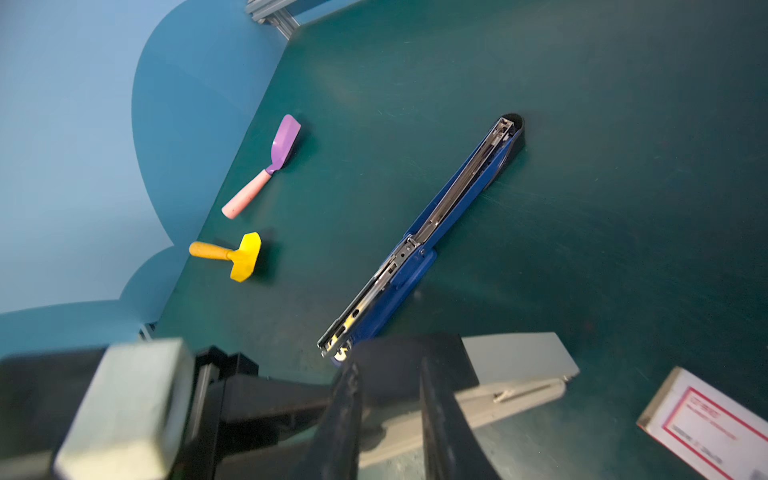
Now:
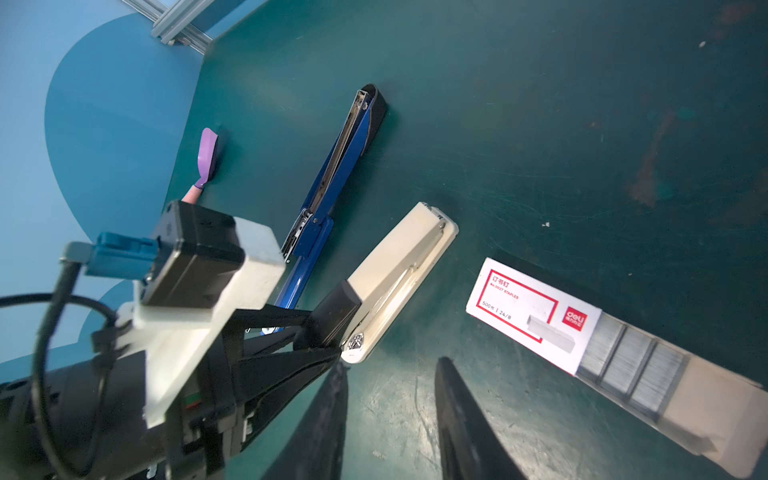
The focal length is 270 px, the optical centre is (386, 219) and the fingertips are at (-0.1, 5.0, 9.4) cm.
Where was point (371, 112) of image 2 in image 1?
[511, 145]
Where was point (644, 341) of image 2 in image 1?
out of view
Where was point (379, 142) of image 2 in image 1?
[506, 178]
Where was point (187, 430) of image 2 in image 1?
out of view
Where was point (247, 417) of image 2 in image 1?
out of view
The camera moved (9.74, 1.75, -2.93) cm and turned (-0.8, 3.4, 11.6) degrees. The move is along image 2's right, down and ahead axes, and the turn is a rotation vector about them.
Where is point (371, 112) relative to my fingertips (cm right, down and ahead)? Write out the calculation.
Same point in image 1: (511, 145)
Lens distortion: small
Without the rotation = (511, 145) rotated by (0.8, -3.4, -11.6) degrees = (475, 121)
Shift in x = 475 - 371 = 104 px
Pixels from centre = 475 - 386 = 89 px
Depth = (focal length · move right - pixels from centre · move ahead) / shift = (270 · 9.74 - 89 · (-2.93)) / 104 = (2629.8 - (-260.77)) / 104 = 2890.57 / 104 = 27.8 cm
Right of the camera ≈ -1.5 cm
Down from the camera ≈ -10.3 cm
From the fingertips = (right, down, depth) - fingertips = (-1.5, -10.3, 27.8) - (-0.1, 5.0, 9.4) = (-1.4, -15.3, 18.4) cm
Is that point where the fingertips would close? no
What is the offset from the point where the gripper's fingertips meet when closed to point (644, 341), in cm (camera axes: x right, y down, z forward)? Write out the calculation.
Same point in image 1: out of view, so can't triangulate
Depth ≈ 14.4 cm
Right of the camera ≈ 13.8 cm
Down from the camera ≈ 6.2 cm
From the fingertips = (right, down, depth) - fingertips = (13.8, 6.2, 14.4) - (-0.1, 5.0, 9.4) = (13.9, 1.2, 5.0) cm
Is that point where the fingertips would close? no
